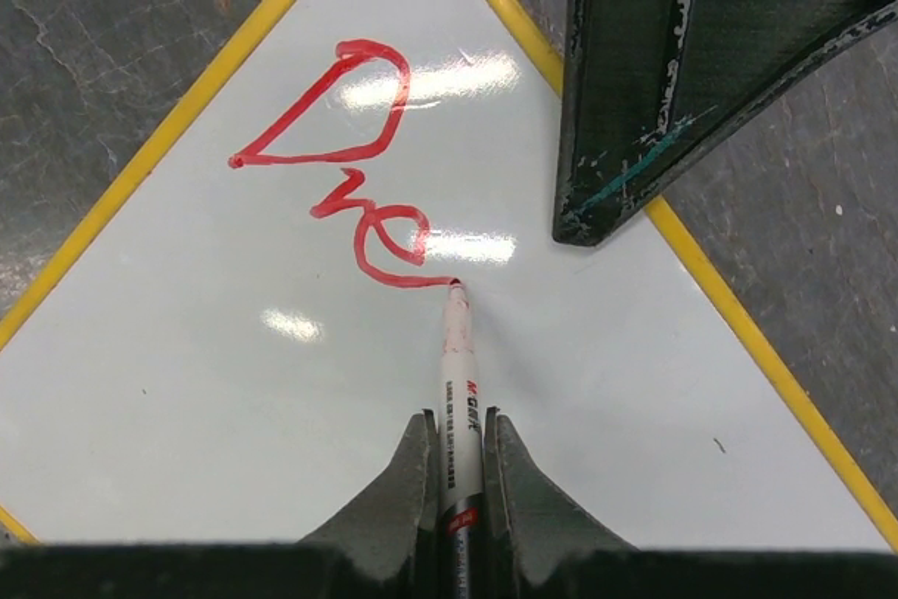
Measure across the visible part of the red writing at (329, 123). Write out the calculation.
Actual size ≈ 2.5 cm
Edges: (301, 96), (367, 158)
Size in pixels = √((367 − 301)² + (158 − 96)²) = 91 px
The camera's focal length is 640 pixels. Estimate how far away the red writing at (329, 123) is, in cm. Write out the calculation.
Depth = focal length × actual size / size in pixels = 640 × 2.5 / 91 = 17.6 cm
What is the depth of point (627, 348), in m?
0.183
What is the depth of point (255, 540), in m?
0.237
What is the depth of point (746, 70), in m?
0.140
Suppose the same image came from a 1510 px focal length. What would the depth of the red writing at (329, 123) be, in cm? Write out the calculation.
Depth = focal length × actual size / size in pixels = 1510 × 2.5 / 91 = 41.5 cm
